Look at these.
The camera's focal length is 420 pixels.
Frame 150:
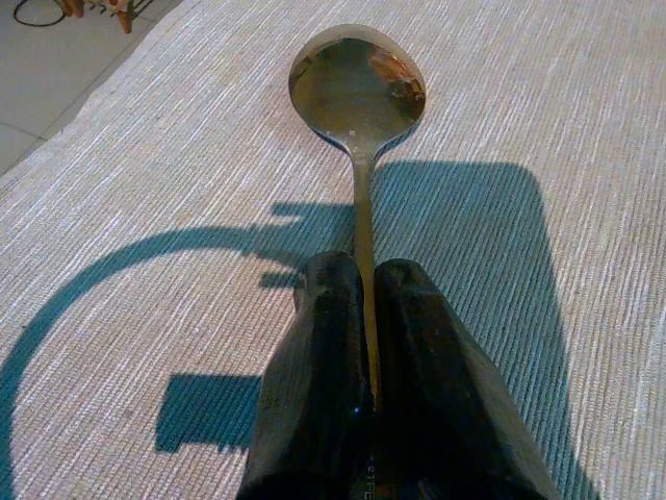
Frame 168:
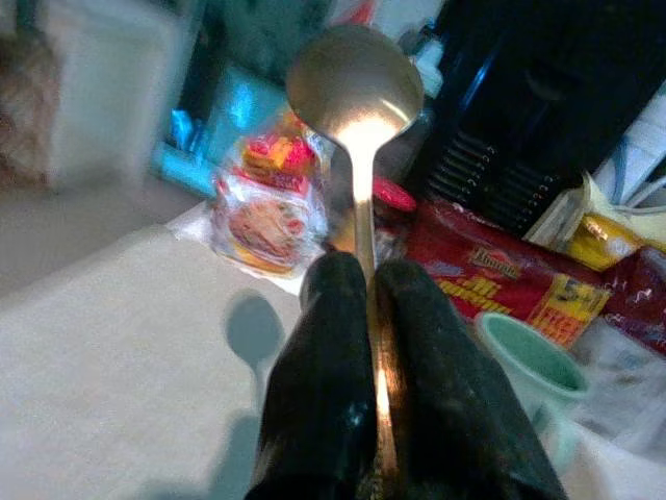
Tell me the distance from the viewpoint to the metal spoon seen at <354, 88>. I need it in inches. Approximately 5.1 inches.
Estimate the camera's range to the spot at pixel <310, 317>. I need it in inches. Approximately 2.9 inches.
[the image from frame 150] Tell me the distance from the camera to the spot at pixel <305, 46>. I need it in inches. Approximately 5.9 inches.
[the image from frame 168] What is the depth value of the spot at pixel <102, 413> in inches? Approximately 8.4 inches.
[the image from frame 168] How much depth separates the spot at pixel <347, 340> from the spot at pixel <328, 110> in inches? Approximately 2.5 inches.
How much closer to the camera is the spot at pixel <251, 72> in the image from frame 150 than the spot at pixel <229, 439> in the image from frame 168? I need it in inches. 3.3 inches.
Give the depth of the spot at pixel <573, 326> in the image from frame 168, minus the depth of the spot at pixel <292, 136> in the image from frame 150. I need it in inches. 9.8 inches.
